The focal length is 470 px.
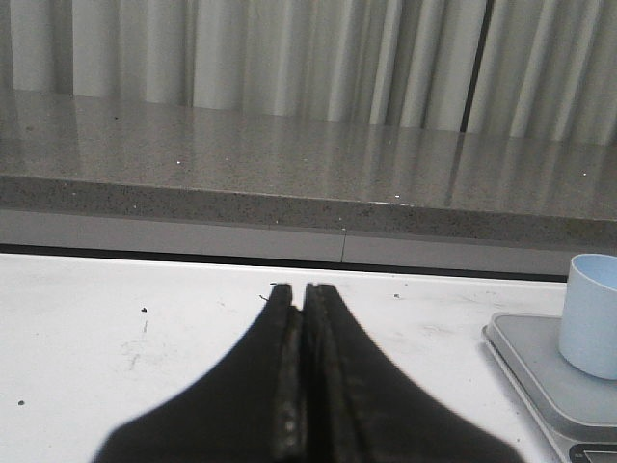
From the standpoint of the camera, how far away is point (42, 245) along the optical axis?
577 mm

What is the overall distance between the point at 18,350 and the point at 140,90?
0.789 meters

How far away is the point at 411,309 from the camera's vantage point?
1.763 ft

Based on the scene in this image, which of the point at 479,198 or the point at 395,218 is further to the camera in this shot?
the point at 479,198

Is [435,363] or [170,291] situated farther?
[170,291]

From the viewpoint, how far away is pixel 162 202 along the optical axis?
1.852 feet

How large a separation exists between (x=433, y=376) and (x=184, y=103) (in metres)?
0.877

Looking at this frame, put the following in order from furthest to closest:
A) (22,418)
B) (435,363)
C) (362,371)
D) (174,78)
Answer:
(174,78) > (435,363) > (22,418) > (362,371)

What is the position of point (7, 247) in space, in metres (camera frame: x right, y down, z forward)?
(-0.364, 0.045, 0.574)

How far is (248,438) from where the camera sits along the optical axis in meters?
0.057

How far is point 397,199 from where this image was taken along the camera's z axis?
23.81 inches

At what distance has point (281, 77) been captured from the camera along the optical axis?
1.001m

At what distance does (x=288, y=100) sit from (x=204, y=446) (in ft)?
3.289

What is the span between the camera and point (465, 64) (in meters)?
1.033

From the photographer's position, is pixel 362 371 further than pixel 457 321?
No

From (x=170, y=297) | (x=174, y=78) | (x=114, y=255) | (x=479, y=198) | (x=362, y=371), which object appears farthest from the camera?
(x=174, y=78)

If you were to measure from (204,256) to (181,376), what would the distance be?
22.0 cm

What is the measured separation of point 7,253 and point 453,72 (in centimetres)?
89.7

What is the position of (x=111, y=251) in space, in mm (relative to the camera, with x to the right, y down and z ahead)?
(-244, 51, 587)

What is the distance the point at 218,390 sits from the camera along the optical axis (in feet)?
0.233

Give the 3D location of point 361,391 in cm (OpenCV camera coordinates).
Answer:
(0.8, 2.7, 7.2)

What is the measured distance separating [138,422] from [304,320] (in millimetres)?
59

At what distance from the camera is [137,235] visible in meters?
0.580
